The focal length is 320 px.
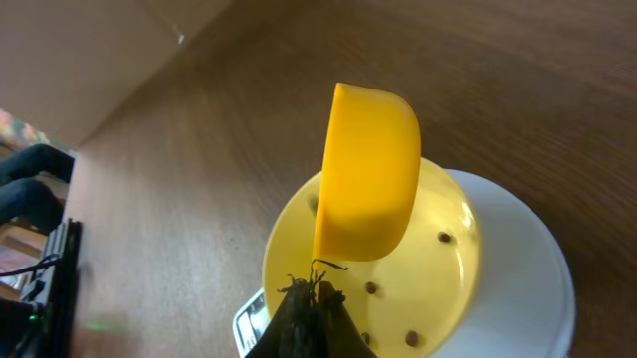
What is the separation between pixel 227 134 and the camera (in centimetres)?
46.3

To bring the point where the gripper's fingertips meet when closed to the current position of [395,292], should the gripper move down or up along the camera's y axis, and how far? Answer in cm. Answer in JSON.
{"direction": "down", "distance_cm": 3.2}

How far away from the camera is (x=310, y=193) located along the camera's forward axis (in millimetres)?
211

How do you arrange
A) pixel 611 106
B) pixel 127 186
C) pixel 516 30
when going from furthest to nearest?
pixel 127 186 → pixel 516 30 → pixel 611 106

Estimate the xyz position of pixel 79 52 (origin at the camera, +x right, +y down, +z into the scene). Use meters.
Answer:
(-0.529, -0.283, 0.715)

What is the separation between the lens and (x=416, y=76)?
13.05 inches

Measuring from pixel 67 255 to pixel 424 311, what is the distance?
0.552 meters

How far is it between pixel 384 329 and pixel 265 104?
0.349 m

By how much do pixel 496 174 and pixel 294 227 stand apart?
0.153 metres

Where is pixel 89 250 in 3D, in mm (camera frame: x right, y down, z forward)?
(-352, 111, 497)

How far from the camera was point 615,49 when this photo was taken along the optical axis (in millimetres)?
240

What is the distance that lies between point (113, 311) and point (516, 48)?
1.689 ft

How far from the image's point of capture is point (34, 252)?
4.496ft

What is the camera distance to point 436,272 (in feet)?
0.592

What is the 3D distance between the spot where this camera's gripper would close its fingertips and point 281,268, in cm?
10.7

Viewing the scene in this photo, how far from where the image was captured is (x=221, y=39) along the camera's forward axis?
68.3 cm

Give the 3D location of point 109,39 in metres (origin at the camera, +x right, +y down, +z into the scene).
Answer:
(-0.466, -0.316, 0.725)

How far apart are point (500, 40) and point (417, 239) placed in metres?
0.226

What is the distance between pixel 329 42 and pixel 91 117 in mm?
676

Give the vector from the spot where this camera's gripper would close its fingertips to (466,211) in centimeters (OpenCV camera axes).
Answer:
(7.1, -2.0, 5.6)

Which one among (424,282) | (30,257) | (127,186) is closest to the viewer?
(424,282)

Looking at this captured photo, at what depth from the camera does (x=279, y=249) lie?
0.662 feet

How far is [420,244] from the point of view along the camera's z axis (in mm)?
195

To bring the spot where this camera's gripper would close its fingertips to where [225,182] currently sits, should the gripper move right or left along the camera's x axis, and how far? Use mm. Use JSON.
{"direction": "left", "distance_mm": 113}

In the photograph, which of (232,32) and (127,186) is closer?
(127,186)

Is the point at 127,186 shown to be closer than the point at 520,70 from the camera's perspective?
No

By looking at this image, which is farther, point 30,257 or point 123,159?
point 30,257
